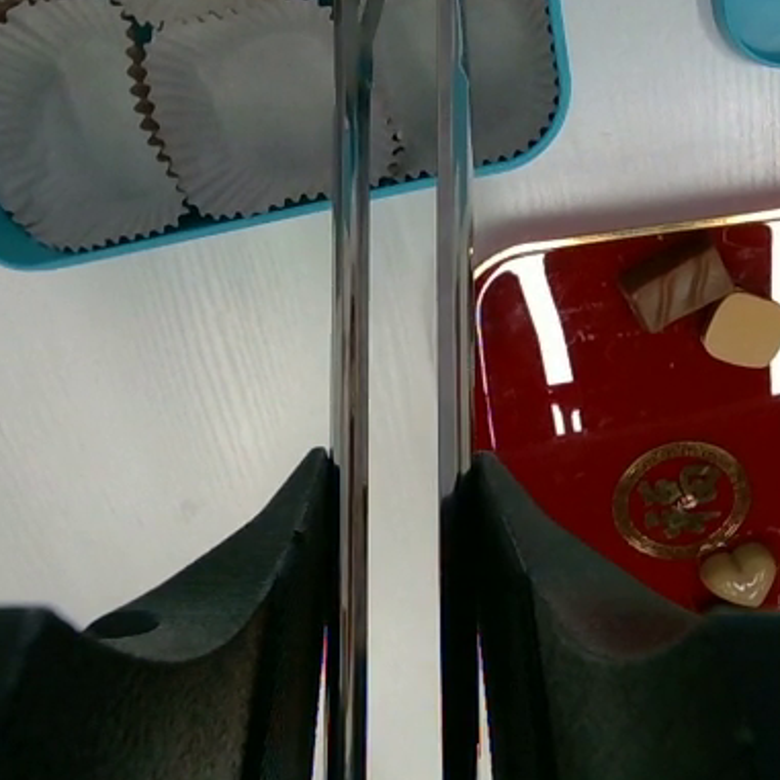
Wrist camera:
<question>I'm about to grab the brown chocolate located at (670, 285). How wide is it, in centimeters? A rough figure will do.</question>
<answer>2 centimeters</answer>
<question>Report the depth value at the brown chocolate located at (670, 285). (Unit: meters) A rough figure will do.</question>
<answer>0.28 meters</answer>
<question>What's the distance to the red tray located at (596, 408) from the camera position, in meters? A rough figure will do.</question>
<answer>0.31 meters</answer>
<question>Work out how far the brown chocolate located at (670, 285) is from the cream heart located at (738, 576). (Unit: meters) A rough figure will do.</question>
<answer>0.13 meters</answer>
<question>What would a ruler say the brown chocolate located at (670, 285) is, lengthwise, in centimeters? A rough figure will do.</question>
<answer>3 centimeters</answer>
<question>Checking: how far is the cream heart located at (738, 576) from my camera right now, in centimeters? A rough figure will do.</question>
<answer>33 centimeters</answer>
